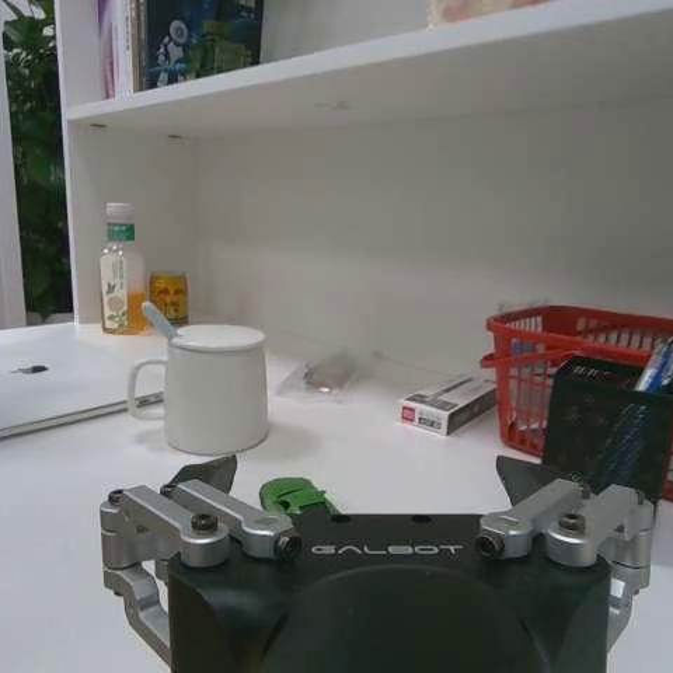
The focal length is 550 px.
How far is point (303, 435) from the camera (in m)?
0.516
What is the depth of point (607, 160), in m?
0.563
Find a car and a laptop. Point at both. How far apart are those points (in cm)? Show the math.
Car: at (295, 494), depth ≈ 36.2 cm
Laptop: at (18, 386), depth ≈ 57.3 cm
Difference in the image plane ≈ 31.3 cm
Depth difference = 57.3 - 36.2 = 21.1 cm
Distance = √(difference in the image plane² + depth difference²) = √(31.3² + 21.1²) = 37.7 cm
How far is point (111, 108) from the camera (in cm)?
75.9
